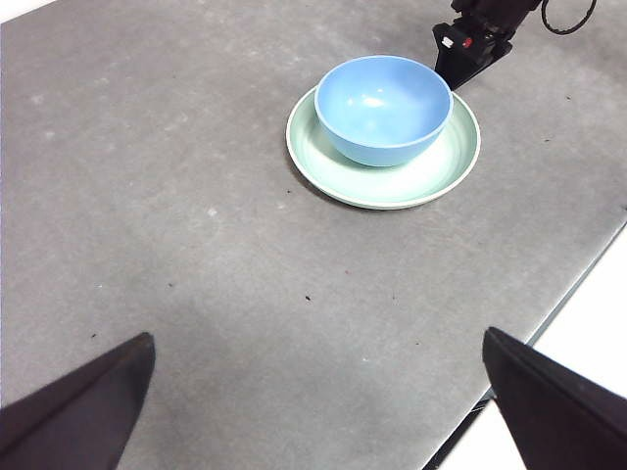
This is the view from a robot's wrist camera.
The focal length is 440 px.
Question: depth of the desk at pixel [197, 246]
(Unit: centimeters)
Answer: 42.0 cm

Question: What's the camera depth reading for the spot at pixel [505, 72]? (Unit: centimeters)
Answer: 54.8 cm

Question: How far off is the desk at pixel [197, 246] from the spot at pixel [505, 72]? (Unit: centimeters)
Answer: 42.1 cm

Question: In this picture, how far from the camera is the spot at pixel [249, 203]? (Unit: centimeters)
Answer: 44.7 cm

Question: Report the depth value at the spot at pixel [129, 96]. (Unit: centimeters)
Answer: 54.1 cm

Question: Looking at this photo, what's the depth of the spot at pixel [552, 140]? (Unit: centimeters)
Answer: 48.4 cm

